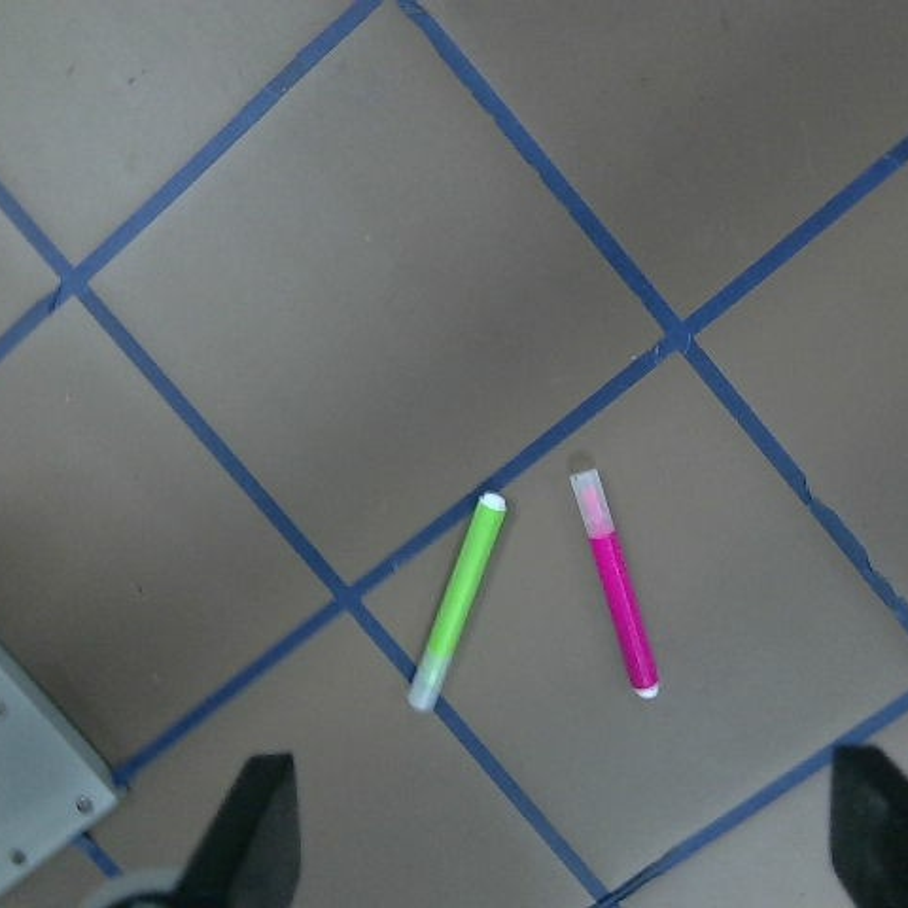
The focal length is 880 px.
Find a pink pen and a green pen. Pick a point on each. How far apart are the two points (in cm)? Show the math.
Pink pen: pixel (589, 490), depth ≈ 47.9 cm
Green pen: pixel (492, 509), depth ≈ 48.0 cm
Offset in the image plane ≈ 5.4 cm
Depth offset = 48.0 - 47.9 = 0.1 cm
Straight-line distance = √(offset in the image plane² + depth offset²) = √(5.4² + 0.1²) = 5.4 cm
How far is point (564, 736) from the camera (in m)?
0.511
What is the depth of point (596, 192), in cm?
46.1
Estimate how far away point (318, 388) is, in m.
0.492
